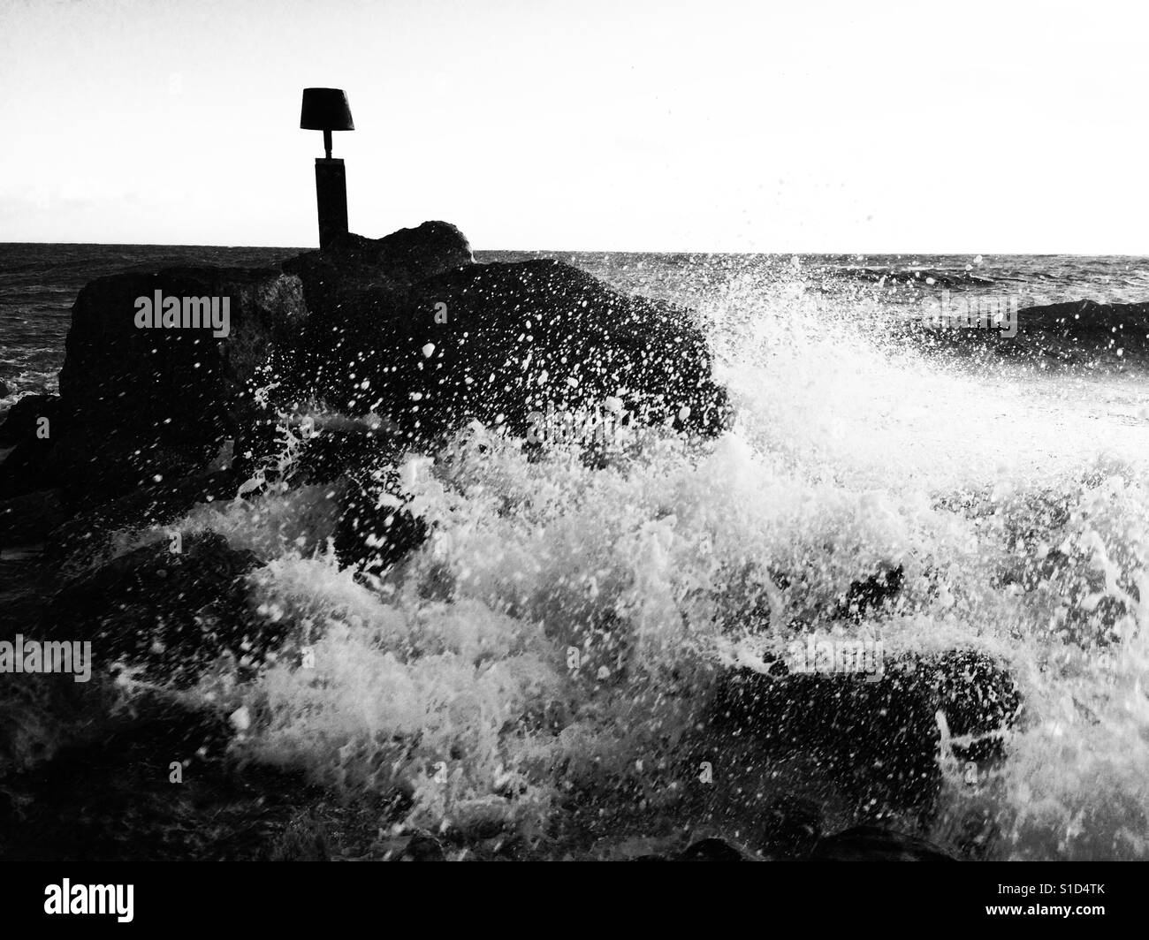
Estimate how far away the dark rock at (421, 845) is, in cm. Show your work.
Edge pixels: (397, 857), (445, 857)
True size ≈ 19.7 cm
Size in the image = 445 − 397 = 48 px
Focal length ≈ 750 px
Distance from the camera = focal length × true size / size in the image = 750 × 19.7 / 48 = 307.8 cm
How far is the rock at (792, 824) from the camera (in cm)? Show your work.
Edge pixels: (792, 796), (792, 859)
True size ≈ 26.4 cm
Size in the image = 859 − 796 = 63 px
Distance from the camera = focal length × true size / size in the image = 750 × 26.4 / 63 = 314.3 cm
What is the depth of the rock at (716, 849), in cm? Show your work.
Edge pixels: (678, 857), (753, 857)
True size ≈ 27.2 cm
Size in the image = 753 − 678 = 75 px
Distance from the camera = focal length × true size / size in the image = 750 × 27.2 / 75 = 272.0 cm
